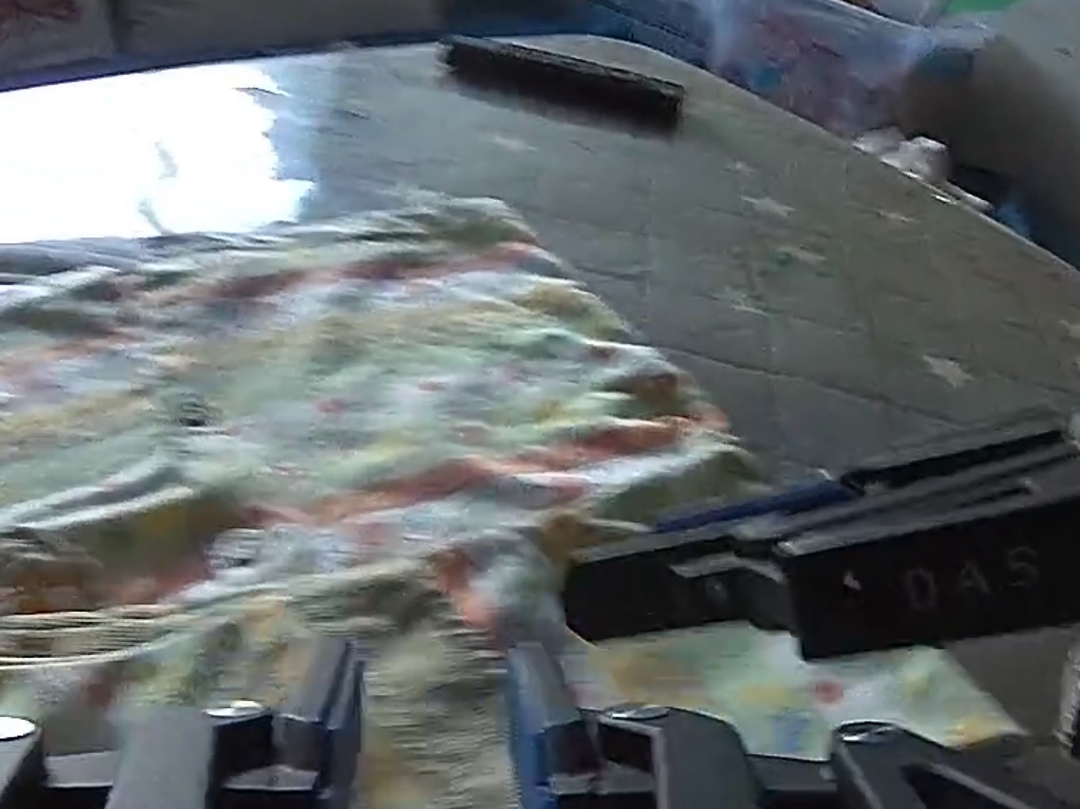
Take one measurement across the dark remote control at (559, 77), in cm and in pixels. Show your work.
Actual size ≈ 16.3 cm
Edges: (444, 50), (681, 106)
Size in pixels = √((681 − 444)² + (106 − 50)²) = 244 px
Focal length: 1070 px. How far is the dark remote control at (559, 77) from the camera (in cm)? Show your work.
Depth = focal length × actual size ÷ size in pixels = 1070 × 16.3 ÷ 244 = 71.5 cm
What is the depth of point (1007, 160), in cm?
161.9
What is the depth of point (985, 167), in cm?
165.0
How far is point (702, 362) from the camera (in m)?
0.413
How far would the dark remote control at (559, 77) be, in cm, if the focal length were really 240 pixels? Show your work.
Depth = focal length × actual size ÷ size in pixels = 240 × 16.3 ÷ 244 = 16.0 cm
